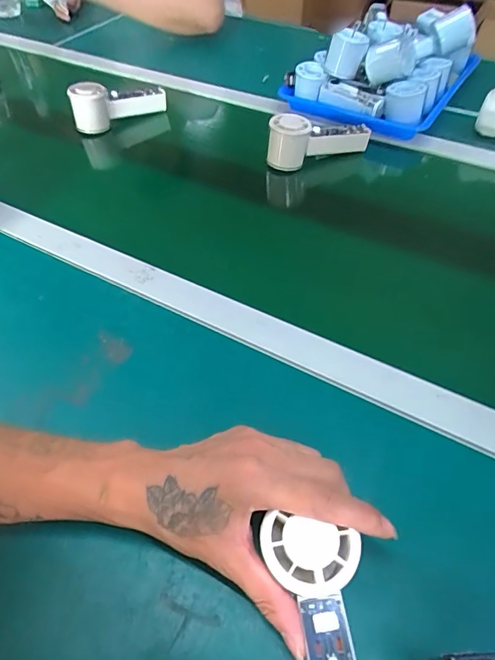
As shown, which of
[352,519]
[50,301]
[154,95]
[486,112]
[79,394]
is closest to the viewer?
[352,519]

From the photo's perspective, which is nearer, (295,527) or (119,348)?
(295,527)

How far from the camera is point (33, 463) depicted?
0.287m

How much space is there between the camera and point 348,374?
393mm

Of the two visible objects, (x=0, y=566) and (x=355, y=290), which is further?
(x=355, y=290)

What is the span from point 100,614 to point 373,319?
0.594 metres

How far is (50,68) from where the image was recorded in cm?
118.4

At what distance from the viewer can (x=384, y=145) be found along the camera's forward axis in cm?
66.4

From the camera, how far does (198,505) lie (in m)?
0.259

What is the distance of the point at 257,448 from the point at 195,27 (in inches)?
38.93

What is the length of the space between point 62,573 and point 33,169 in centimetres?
83.5

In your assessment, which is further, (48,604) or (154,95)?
(154,95)

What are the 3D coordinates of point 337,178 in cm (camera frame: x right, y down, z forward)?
(14.2, -23.7, 68.4)

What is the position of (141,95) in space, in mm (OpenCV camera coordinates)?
(-176, -386, 717)

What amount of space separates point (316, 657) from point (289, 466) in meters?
0.098

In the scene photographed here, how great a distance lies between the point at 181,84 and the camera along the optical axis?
808mm

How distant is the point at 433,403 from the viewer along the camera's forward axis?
1.219 ft

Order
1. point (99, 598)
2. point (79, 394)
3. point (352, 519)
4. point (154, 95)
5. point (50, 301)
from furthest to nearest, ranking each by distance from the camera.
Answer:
1. point (154, 95)
2. point (50, 301)
3. point (79, 394)
4. point (99, 598)
5. point (352, 519)

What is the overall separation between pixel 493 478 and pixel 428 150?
0.515 meters

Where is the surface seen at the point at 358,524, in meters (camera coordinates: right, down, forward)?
(0.063, 0.110, 0.250)

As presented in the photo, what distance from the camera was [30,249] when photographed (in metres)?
0.518

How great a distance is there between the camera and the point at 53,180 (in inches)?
35.26

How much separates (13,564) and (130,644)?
0.100 m
